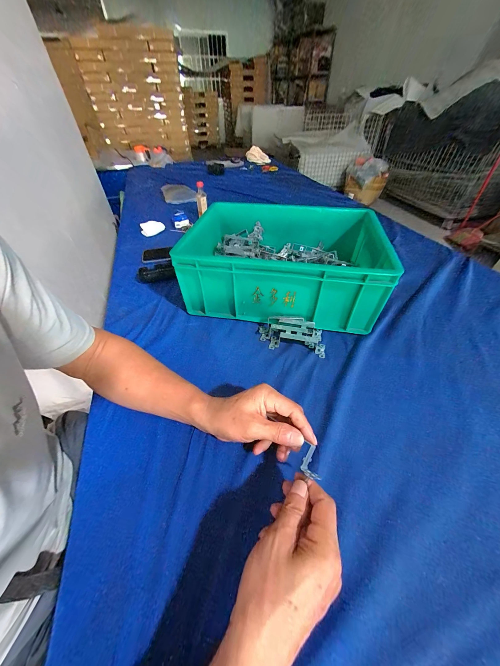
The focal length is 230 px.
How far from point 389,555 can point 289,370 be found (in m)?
0.259

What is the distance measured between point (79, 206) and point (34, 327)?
1.150m

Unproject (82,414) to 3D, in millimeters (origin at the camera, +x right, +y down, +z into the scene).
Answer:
(-318, 156, 444)

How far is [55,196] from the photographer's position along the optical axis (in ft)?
3.107

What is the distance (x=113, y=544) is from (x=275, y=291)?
1.409 ft

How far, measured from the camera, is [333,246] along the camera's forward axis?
0.632m

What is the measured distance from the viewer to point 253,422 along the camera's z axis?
272mm

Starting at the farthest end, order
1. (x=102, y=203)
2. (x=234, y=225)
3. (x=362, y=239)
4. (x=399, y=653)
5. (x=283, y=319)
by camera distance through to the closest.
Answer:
(x=102, y=203) > (x=234, y=225) > (x=362, y=239) > (x=283, y=319) > (x=399, y=653)

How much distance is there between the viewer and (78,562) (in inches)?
10.81

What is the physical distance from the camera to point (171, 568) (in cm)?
26.6

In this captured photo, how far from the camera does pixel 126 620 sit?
234mm

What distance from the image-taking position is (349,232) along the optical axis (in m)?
0.587

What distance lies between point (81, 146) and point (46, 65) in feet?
0.898

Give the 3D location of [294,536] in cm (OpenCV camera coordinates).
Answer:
(3.9, 17.9, 20.6)

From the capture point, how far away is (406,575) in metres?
0.238

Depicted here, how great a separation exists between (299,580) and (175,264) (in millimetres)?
444

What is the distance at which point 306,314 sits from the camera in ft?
1.540

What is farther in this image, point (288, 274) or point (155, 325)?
point (155, 325)

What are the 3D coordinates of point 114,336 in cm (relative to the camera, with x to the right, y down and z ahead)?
(-21.7, 0.6, 37.5)

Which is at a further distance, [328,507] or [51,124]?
[51,124]

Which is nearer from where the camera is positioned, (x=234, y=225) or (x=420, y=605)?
(x=420, y=605)

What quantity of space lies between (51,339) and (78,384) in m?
0.955

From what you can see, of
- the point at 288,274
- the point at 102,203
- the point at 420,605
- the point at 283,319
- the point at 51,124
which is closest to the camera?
the point at 420,605
